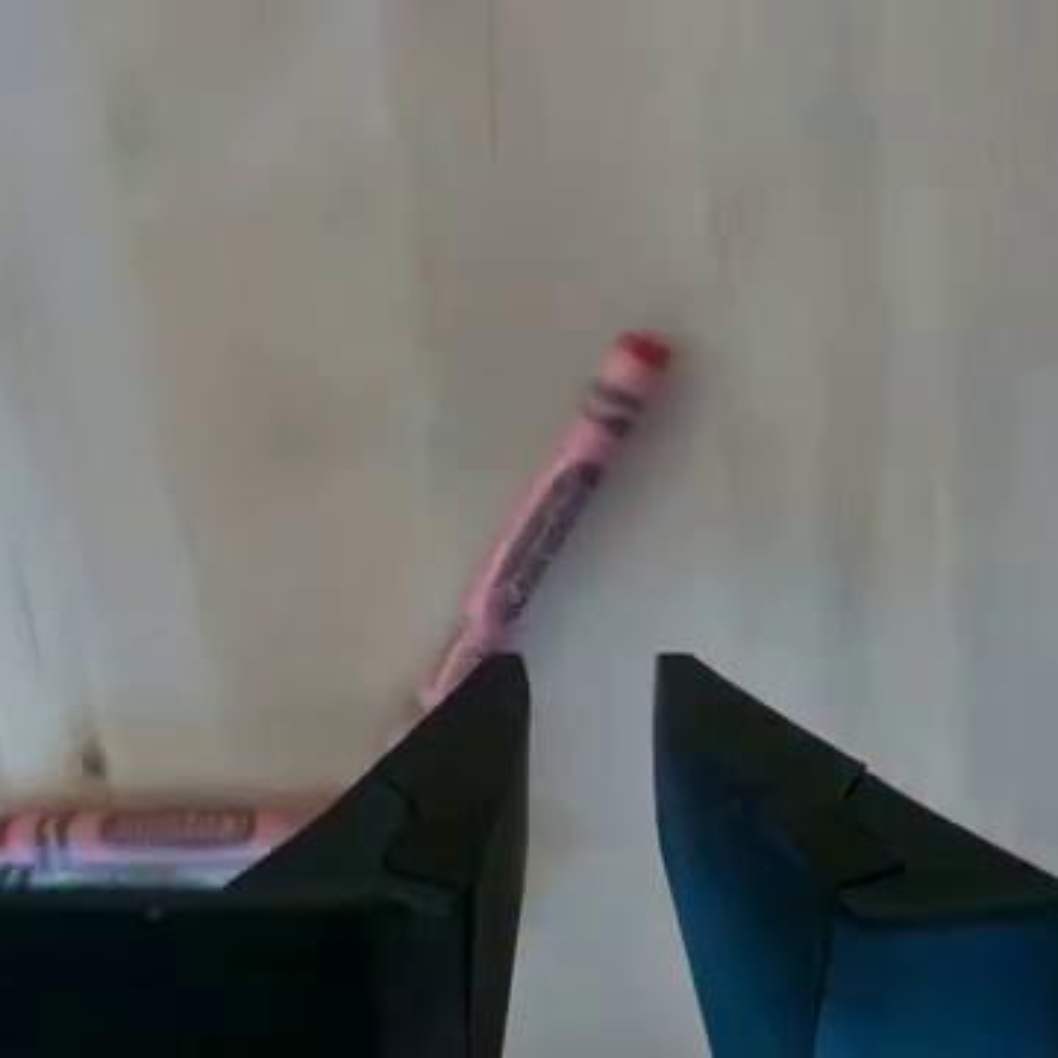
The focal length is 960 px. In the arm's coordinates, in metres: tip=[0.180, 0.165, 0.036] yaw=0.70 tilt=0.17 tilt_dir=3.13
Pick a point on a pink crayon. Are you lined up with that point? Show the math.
Pink crayon: pixel (551, 530)
Spot straight below the gripper: (613, 582)
Gap right in the image: about -0.010 m
Gap up in the image: about 0.008 m
Image right, in the arm's axes = (cos(yaw), sin(yaw)) = (cos(0.70), sin(0.70)) = (0.765, 0.644)
Image up, in the arm's axes = (-sin(yaw), cos(yaw)) = (-0.644, 0.765)
Move = gap right * image right + gap up * image up = -0.010 * (0.765, 0.644) + 0.008 * (-0.644, 0.765) = (-0.013, 0.000) m
Goal = tip + move = (0.180, 0.165) + (-0.013, 0.000) = (0.167, 0.165) m
Length of the move = sqrt((-0.013)^2 + 0.000^2) = 0.013 m
Lined up (within 0.02 m)? 0.013 < 0.02, so yes
